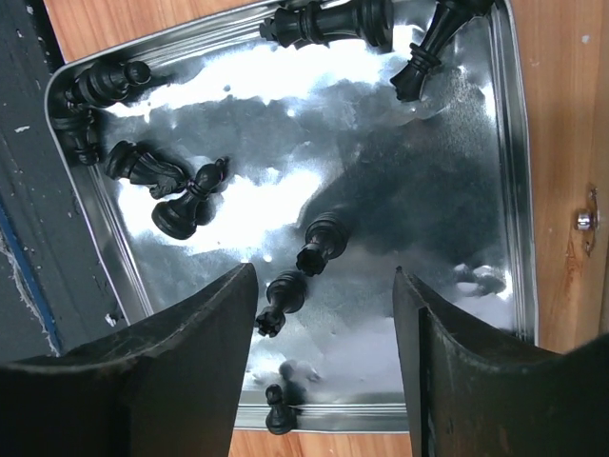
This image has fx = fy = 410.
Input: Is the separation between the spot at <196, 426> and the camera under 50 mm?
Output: nope
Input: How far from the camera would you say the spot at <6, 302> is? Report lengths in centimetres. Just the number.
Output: 24.5
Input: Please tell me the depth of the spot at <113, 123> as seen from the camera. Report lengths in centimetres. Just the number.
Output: 18.5
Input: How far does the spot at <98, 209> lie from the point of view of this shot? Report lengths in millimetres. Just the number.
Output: 201
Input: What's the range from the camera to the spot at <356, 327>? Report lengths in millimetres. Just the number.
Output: 185
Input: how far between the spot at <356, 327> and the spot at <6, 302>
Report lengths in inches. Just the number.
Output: 7.9
